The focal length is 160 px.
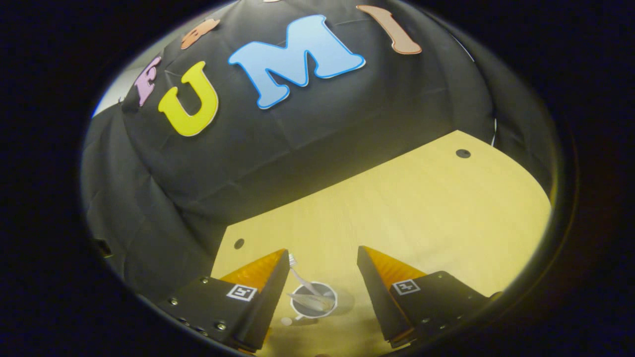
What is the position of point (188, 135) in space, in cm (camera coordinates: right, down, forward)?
(-48.4, -25.9, 45.2)

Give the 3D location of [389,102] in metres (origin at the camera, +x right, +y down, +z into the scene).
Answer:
(0.243, -0.331, 0.402)

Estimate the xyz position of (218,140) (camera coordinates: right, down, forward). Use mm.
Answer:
(-344, -221, 492)

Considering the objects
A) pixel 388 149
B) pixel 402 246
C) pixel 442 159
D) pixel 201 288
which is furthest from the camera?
pixel 388 149

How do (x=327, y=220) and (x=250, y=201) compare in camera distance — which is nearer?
(x=327, y=220)

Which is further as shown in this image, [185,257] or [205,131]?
[185,257]

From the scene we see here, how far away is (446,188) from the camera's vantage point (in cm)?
32.8

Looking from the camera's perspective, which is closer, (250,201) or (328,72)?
(328,72)

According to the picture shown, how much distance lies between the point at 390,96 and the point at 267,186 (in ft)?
1.95

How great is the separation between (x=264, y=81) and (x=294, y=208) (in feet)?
1.79

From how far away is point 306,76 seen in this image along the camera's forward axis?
350 millimetres

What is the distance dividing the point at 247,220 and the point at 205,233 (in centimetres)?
41.3

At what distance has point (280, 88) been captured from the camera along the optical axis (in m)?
0.38

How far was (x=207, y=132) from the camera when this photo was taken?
464mm

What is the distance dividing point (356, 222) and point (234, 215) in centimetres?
63.9

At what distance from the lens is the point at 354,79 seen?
351mm

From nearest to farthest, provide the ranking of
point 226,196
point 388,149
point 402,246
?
1. point 402,246
2. point 388,149
3. point 226,196

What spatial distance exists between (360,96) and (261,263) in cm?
51.6

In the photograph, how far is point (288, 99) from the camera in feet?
1.34

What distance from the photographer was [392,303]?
59 mm

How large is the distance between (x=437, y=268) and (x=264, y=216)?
715 millimetres

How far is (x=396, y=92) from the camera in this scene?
0.38 meters

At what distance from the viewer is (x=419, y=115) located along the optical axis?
0.43m
